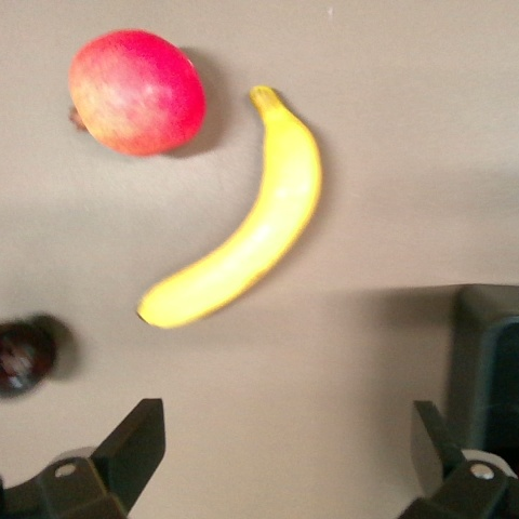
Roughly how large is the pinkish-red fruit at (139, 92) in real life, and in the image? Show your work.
Actual size: about 7.6 cm
Edge pixels: (70, 92), (203, 92)
Apparent size = 203 - 70 = 133 px
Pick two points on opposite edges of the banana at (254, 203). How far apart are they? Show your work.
Actual size: about 15.7 cm
Edge pixels: (194, 320), (298, 120)
Apparent size = sqrt((298 - 194)^2 + (320 - 120)^2) = 225 px
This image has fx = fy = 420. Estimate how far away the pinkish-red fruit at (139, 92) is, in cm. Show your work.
Distance from the camera = focal length * actual size / apparent size = 420 * 7.6 / 133 = 24.0 cm
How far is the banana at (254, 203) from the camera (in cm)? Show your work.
Distance from the camera = focal length * actual size / apparent size = 420 * 15.7 / 225 = 29.3 cm
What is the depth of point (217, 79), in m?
0.297
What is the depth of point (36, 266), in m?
0.340
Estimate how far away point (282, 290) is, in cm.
32.3
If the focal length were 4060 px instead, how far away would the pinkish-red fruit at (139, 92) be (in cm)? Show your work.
Distance from the camera = focal length * actual size / apparent size = 4060 * 7.6 / 133 = 232.0 cm
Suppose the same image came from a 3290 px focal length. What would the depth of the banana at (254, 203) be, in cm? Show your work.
Distance from the camera = focal length * actual size / apparent size = 3290 * 15.7 / 225 = 229.6 cm
